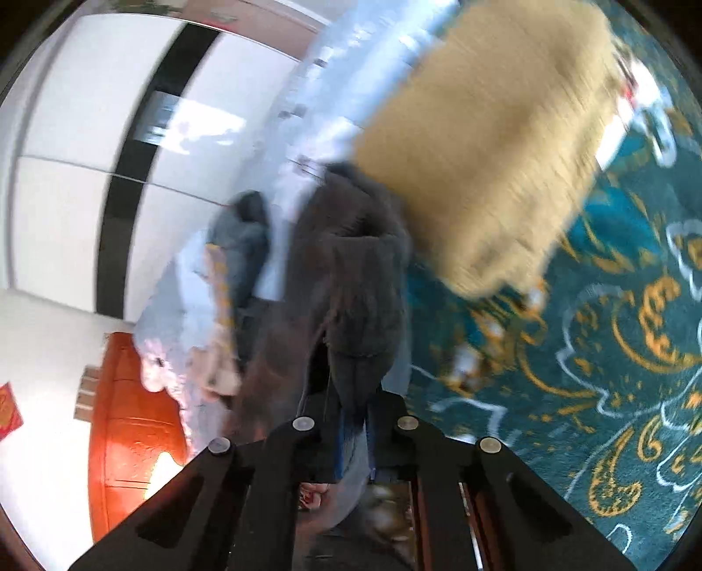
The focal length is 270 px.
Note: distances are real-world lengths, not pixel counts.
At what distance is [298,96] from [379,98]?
1.883ft

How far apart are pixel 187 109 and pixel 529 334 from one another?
1.734m

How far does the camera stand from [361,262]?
0.099 m

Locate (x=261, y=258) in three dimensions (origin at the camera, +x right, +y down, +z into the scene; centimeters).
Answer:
(-14.8, -7.0, 42.9)

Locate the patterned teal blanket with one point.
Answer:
[592, 352]

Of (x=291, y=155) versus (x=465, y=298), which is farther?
(x=291, y=155)

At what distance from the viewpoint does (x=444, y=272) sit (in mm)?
128

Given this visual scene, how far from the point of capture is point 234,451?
65 millimetres

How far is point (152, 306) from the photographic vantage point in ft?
3.327

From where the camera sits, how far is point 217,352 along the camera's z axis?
1.508 ft

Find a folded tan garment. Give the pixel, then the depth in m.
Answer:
[492, 145], 0.117 m

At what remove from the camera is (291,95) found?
0.790 meters

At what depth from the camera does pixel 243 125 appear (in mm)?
1217

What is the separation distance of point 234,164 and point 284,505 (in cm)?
167.5

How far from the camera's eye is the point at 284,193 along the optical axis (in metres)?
0.426

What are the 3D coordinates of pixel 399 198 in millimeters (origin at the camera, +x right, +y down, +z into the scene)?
(30, -63, 156)

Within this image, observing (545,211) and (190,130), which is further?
(190,130)

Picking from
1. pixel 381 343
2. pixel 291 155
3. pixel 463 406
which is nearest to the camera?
pixel 381 343

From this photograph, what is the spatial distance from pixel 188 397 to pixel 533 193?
109.9 cm
